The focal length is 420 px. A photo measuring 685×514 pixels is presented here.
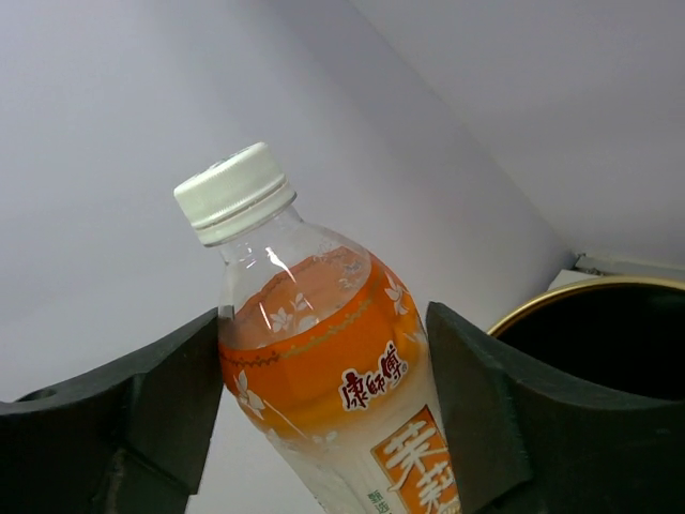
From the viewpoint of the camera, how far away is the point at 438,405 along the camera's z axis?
13.6cm

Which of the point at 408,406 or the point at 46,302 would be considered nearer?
the point at 408,406

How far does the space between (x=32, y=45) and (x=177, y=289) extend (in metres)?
0.28

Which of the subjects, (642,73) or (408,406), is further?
(642,73)

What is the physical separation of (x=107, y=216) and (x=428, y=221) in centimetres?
40.7

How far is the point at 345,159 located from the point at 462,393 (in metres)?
0.48

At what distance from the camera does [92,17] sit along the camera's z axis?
0.43 meters

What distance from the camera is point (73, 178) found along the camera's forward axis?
0.44 metres

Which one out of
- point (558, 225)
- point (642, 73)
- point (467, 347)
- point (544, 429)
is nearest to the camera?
point (544, 429)

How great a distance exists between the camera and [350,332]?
4.62 inches

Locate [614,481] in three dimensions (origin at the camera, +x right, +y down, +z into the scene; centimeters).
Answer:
(3.4, 2.8, 5.3)

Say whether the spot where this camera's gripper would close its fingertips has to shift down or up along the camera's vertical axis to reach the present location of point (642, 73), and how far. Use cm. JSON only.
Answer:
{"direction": "up", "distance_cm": 18.0}

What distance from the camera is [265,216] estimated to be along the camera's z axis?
0.12m

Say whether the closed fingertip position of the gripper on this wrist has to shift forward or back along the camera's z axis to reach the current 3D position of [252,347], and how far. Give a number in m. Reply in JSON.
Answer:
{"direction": "back", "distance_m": 0.029}

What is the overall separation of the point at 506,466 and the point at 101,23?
0.54m

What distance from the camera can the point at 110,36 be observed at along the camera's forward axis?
1.452 ft

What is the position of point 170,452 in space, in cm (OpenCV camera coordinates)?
(-4.1, 4.5, 9.8)

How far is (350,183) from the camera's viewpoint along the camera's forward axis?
0.56 metres

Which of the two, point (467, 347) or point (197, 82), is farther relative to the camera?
point (197, 82)

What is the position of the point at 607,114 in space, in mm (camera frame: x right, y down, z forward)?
(262, -146, 417)

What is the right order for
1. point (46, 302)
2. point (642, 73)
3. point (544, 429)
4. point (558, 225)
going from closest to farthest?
point (544, 429), point (642, 73), point (46, 302), point (558, 225)

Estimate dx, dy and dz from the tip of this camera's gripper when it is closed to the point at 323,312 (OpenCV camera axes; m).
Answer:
(-0.001, -0.005, -0.031)

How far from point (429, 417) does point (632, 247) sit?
22.59 inches

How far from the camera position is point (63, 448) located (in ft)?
0.20

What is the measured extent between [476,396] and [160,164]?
0.47 meters

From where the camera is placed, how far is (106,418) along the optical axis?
0.238ft

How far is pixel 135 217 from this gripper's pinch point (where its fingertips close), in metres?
0.40
